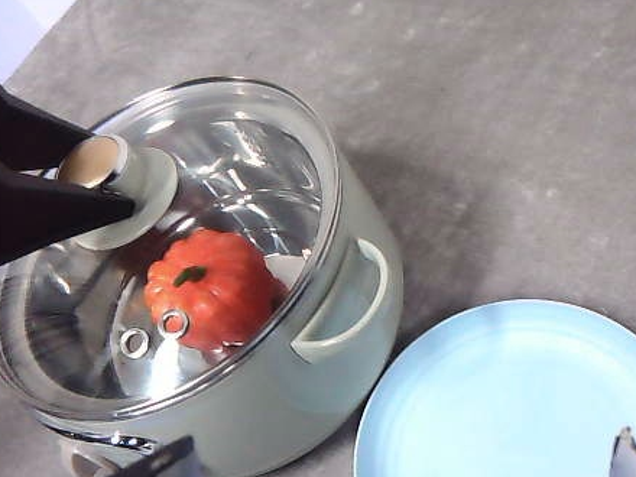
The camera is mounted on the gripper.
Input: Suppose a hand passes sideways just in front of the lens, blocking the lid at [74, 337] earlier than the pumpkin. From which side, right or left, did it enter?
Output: Left
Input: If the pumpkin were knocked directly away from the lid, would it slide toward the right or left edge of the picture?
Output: Right
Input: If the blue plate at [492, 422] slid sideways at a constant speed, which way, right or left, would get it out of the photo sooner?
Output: Right
